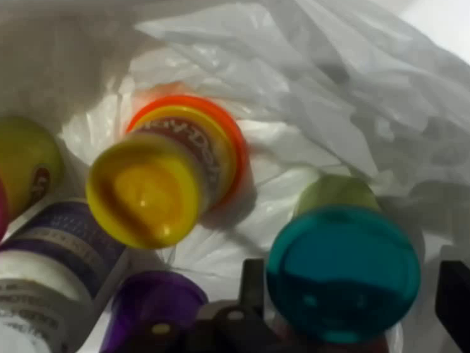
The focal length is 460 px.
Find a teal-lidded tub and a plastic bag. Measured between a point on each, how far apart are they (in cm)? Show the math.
Teal-lidded tub: at (342, 275), depth: about 15.0 cm
Plastic bag: at (317, 53), depth: about 13.2 cm
Gap across the image: about 6.6 cm
Depth gap = 15.0 - 13.2 = 1.8 cm
Distance = sqrt(gap across the image^2 + depth gap^2) = sqrt(6.6^2 + 1.8^2) = 6.8 cm
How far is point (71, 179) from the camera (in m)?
0.21
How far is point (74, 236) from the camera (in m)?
0.18
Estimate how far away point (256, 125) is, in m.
0.19
